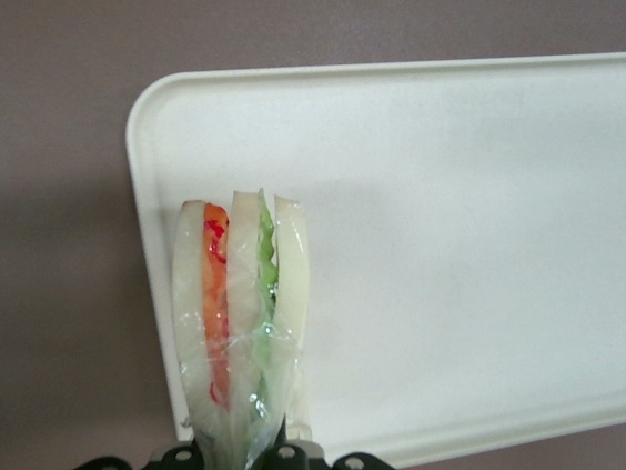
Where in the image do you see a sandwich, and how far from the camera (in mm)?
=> 240,302, 139 millimeters
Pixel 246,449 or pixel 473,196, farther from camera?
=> pixel 473,196
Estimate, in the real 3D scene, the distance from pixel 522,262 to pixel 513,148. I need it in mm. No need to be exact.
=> 78
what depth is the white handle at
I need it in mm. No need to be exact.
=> No white handle in view
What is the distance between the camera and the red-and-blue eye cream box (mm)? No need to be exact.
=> Not in view
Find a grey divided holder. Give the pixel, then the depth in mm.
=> Not in this picture
